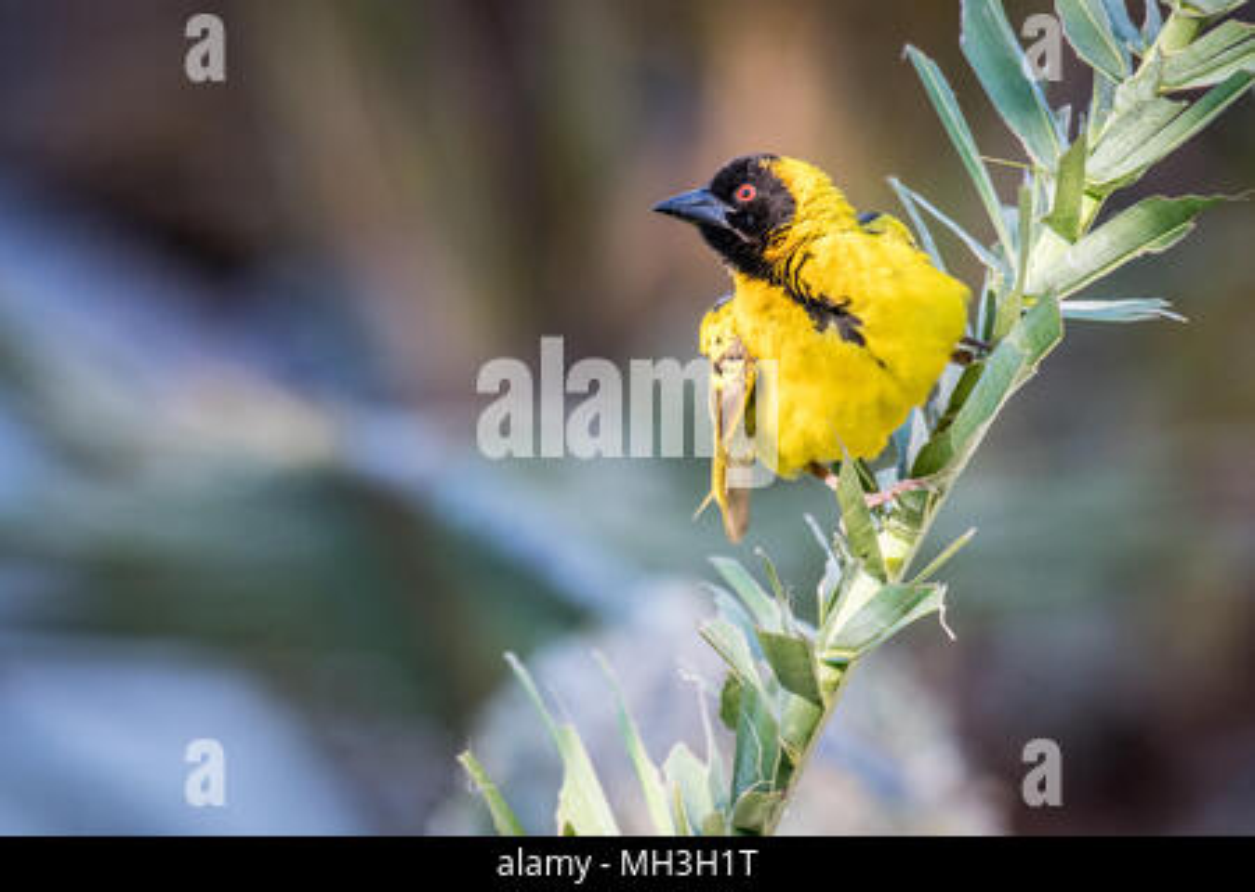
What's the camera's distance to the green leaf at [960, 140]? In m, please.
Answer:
0.487 m
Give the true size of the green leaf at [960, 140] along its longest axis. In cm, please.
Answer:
5.6 cm
